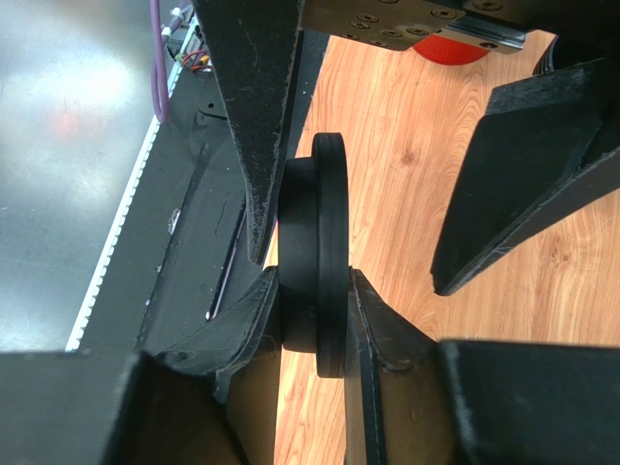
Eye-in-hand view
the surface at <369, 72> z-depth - 46.1 cm
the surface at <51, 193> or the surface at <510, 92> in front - The surface at <510, 92>
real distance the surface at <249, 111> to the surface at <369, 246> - 33.2 cm
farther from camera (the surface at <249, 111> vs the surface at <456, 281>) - The surface at <456, 281>
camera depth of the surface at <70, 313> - 41.7 cm
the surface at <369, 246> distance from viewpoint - 41.2 cm
